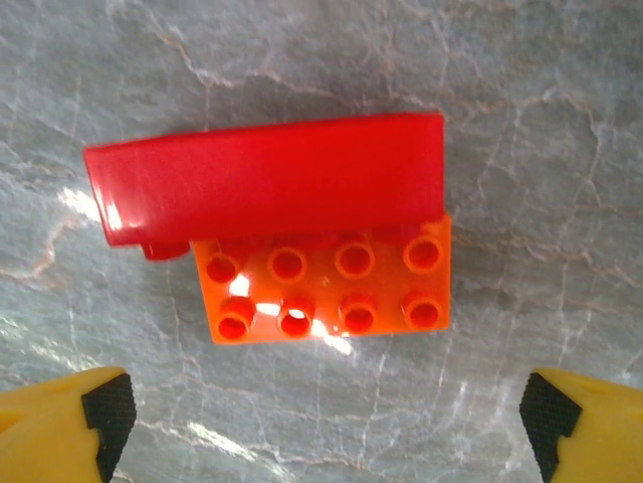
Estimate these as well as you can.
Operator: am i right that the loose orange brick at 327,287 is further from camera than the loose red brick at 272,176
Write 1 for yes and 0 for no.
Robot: 1
